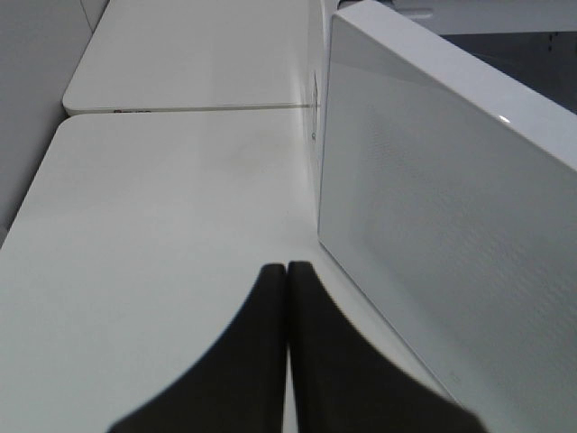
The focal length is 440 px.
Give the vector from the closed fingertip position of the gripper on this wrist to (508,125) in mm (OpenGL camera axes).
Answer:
(102, 64, -86)

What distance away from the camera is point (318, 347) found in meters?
0.079

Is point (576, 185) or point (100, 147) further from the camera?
point (100, 147)

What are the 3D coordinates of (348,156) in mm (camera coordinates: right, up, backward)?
(48, 31, -343)

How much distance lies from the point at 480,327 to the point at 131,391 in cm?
27.6

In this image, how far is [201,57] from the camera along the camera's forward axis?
2.280 ft

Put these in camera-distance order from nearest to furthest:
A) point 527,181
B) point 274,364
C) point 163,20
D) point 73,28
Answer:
point 274,364 → point 527,181 → point 73,28 → point 163,20

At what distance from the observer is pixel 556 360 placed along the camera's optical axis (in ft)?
0.792

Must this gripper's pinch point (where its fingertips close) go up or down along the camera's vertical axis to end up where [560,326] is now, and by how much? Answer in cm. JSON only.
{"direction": "down", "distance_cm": 3.4}

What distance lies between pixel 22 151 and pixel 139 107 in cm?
15.4

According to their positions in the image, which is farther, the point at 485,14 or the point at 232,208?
the point at 232,208

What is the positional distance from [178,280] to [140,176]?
159mm

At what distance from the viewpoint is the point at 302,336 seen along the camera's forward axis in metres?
0.084

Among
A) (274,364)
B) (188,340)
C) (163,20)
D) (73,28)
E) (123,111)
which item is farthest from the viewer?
(163,20)

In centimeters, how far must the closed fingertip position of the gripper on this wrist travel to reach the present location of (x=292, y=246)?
33.9

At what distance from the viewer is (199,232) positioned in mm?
475

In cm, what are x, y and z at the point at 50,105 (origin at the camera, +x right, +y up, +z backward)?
(-31.7, 12.3, -60.1)

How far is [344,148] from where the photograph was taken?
13.51 inches

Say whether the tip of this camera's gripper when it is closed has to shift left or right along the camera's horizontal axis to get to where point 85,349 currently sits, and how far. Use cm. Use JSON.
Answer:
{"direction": "left", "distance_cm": 17.7}

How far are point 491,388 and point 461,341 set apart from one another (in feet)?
0.114

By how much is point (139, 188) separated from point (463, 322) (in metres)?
0.374

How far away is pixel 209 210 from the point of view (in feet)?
1.621

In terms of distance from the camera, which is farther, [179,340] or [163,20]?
[163,20]

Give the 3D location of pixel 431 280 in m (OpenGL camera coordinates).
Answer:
(0.101, -0.059, -0.314)

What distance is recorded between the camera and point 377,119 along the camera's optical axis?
0.954ft

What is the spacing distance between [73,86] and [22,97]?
0.403ft

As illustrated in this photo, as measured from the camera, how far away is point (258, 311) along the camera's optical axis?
9.2 centimetres
